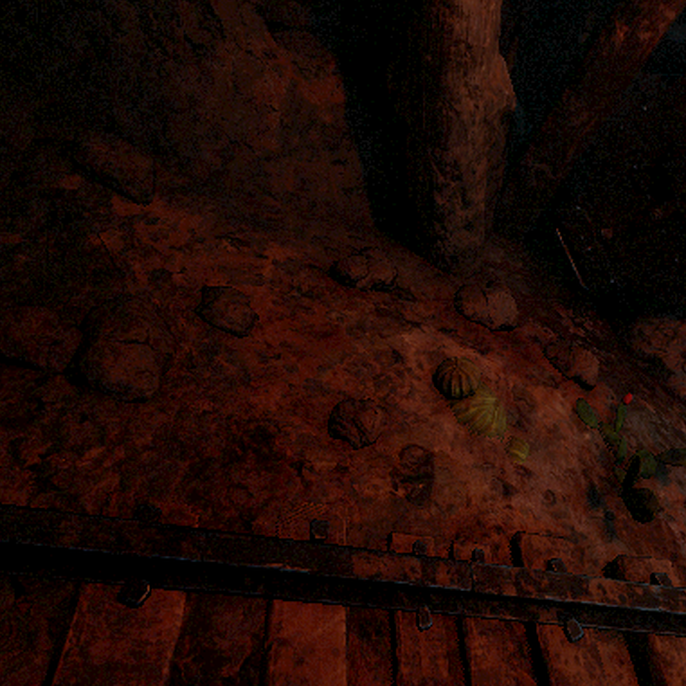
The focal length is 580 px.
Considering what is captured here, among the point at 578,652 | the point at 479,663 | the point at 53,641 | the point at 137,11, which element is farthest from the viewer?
the point at 137,11

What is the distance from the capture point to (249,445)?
173 centimetres

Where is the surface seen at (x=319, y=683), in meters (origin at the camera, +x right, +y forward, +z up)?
(-0.05, 1.28, -0.80)

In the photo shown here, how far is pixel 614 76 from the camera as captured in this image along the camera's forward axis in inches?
104

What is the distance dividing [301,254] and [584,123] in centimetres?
157

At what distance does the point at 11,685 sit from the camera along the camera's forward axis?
1.20 m

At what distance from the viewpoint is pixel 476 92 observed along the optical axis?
7.58 ft

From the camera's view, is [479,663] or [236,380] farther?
[236,380]

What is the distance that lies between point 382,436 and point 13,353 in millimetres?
1090

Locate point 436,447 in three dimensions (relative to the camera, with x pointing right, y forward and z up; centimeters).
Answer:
(33, 197, -37)

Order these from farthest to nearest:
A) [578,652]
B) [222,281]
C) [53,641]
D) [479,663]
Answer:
[222,281] > [578,652] > [479,663] > [53,641]

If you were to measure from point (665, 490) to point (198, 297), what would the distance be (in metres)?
2.04

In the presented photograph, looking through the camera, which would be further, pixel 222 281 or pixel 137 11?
pixel 137 11

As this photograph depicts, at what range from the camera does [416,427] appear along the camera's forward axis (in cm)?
198

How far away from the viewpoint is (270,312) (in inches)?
83.6

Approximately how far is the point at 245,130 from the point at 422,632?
6.63ft

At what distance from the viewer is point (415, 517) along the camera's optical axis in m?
1.72

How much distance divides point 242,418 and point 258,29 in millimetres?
1516

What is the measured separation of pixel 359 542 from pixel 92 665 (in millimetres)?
711

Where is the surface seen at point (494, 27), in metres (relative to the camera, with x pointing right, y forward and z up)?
(0.57, 2.22, 1.15)

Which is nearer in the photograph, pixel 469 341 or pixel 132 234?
pixel 132 234

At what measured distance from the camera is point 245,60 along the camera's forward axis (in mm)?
2405

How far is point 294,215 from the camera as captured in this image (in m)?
2.61
